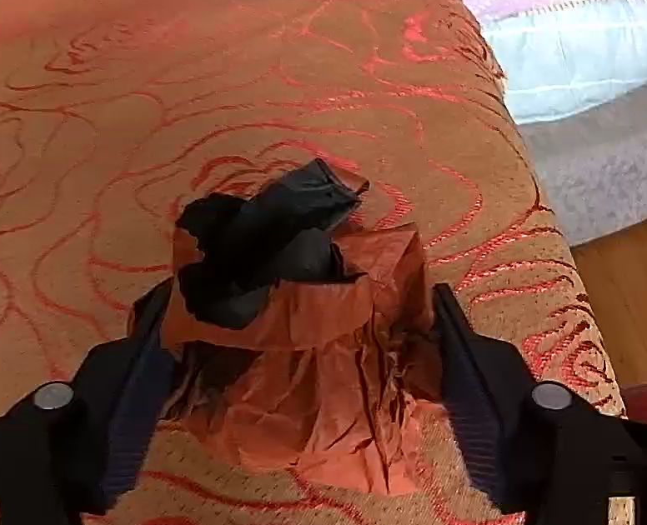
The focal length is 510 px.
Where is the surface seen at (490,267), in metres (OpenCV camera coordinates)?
(0.052, 0.003, 0.156)

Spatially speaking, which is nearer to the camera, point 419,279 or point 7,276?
point 419,279

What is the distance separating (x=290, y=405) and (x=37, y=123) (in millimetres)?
185

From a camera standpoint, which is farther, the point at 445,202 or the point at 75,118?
the point at 75,118

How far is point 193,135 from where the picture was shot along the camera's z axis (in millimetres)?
196

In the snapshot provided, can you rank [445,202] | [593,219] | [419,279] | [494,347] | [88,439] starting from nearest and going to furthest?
[88,439] < [494,347] < [419,279] < [445,202] < [593,219]

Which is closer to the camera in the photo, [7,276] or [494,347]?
[494,347]

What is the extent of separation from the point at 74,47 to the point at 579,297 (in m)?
0.27

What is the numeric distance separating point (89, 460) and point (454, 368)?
0.07 m

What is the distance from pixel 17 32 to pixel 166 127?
0.597 ft

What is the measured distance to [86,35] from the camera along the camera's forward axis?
9.82 inches

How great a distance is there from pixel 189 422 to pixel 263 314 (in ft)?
0.12

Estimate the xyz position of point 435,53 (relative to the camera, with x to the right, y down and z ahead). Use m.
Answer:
(0.053, -0.096, 0.221)

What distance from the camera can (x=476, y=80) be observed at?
21.4 cm

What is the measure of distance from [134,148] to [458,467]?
16.4 cm

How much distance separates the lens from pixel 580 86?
2.061ft

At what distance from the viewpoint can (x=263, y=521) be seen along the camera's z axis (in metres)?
0.12

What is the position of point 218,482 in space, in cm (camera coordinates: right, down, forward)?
(-2.7, 5.9, 12.5)

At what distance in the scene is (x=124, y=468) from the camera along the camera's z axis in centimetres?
7.6

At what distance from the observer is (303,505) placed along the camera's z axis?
121mm

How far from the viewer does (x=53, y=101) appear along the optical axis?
8.50 inches

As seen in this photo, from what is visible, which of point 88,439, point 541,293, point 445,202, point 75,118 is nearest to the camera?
point 88,439

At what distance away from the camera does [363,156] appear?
18.5cm
